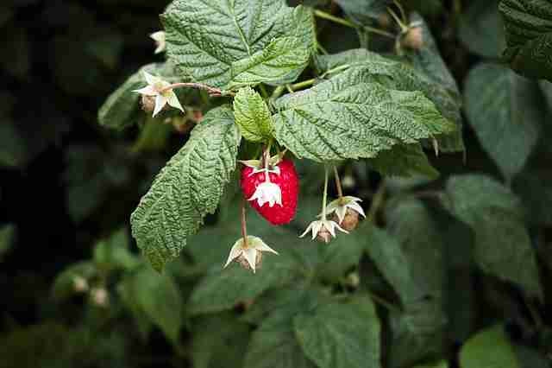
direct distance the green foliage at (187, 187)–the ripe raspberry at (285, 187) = 3.1 cm
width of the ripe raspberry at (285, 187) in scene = 1.7 cm
